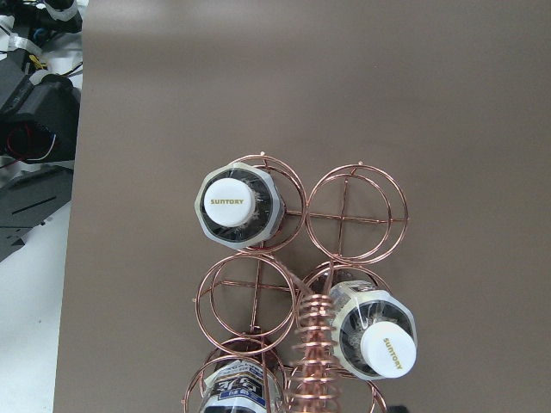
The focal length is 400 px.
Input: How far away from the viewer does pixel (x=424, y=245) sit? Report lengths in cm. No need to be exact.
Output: 45 centimetres
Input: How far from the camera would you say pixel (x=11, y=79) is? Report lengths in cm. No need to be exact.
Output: 47 centimetres
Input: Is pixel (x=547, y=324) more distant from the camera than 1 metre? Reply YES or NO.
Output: NO
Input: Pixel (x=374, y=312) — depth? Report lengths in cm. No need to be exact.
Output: 27 centimetres
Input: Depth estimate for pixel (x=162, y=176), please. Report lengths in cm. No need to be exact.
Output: 47 centimetres
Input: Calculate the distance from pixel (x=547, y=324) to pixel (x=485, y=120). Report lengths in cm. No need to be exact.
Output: 24 centimetres
